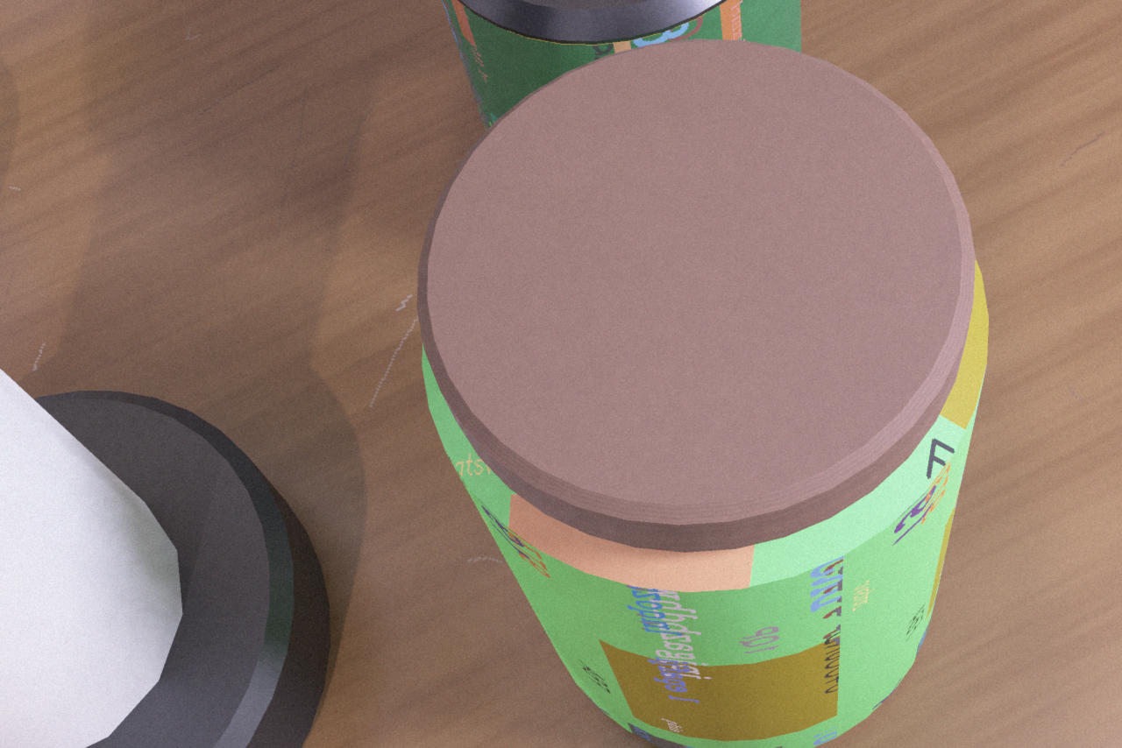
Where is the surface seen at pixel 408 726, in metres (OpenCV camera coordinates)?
(-0.034, 0.078, 0.339)

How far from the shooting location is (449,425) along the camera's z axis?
9.16 inches

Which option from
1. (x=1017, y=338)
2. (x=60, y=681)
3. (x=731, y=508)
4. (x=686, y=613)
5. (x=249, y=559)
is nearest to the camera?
(x=731, y=508)

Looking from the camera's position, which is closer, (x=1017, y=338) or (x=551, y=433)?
(x=551, y=433)

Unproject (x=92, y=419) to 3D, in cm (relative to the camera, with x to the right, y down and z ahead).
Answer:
(-10.6, 1.0, 34.5)

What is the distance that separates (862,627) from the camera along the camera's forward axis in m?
0.256

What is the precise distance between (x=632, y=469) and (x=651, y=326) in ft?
0.071

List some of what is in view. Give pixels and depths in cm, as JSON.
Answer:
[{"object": "jar", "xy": [711, 381], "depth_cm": 21.0}]

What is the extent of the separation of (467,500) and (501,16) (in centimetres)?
12.3

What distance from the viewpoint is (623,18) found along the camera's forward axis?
0.279 meters

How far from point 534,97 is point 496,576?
5.78 inches

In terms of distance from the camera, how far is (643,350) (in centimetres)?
21.3

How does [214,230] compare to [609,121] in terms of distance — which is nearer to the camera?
[609,121]

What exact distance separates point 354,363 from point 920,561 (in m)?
0.174

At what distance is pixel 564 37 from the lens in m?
0.282

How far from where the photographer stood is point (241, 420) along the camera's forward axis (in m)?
0.379

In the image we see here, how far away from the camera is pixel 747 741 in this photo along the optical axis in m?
0.302

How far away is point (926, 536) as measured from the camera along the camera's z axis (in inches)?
9.55
